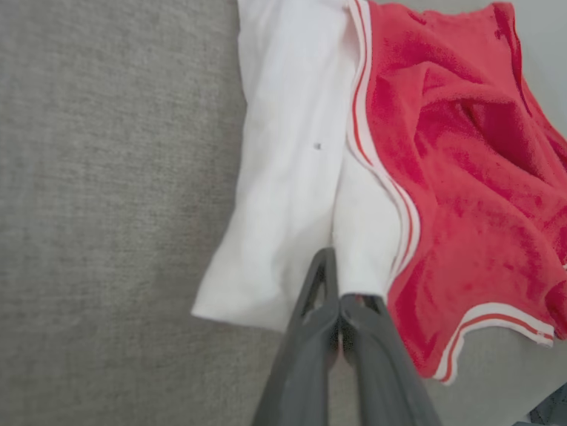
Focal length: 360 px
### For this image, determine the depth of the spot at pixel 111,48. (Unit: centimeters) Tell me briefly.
In camera coordinates, the spot at pixel 111,48 has a depth of 12.7cm.

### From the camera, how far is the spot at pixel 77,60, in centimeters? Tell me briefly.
In this image, the depth of the spot at pixel 77,60 is roughly 12.0cm.

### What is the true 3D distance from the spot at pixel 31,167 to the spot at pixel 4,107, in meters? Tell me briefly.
The Euclidean distance from the spot at pixel 31,167 to the spot at pixel 4,107 measures 0.018m.

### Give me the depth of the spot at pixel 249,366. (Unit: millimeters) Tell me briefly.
The spot at pixel 249,366 lies at roughly 128mm from the camera.

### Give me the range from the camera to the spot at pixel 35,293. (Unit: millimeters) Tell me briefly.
In camera coordinates, the spot at pixel 35,293 has a depth of 103mm.

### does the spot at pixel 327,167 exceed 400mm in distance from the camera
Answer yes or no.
no

